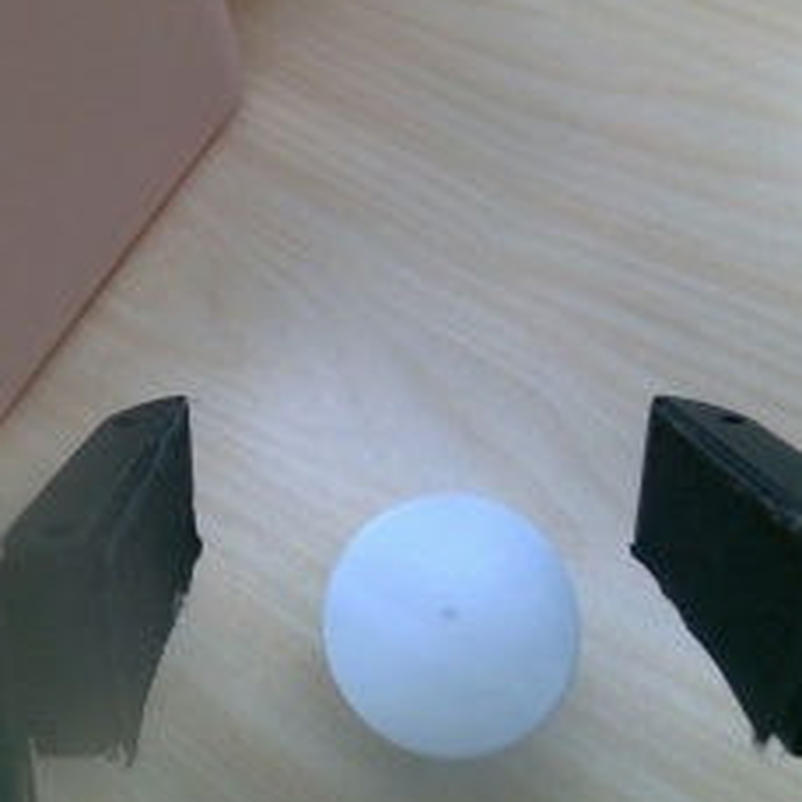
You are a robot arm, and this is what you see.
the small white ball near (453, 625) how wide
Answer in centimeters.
approximately 4.0cm

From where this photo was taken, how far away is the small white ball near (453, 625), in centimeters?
approximately 12.1cm

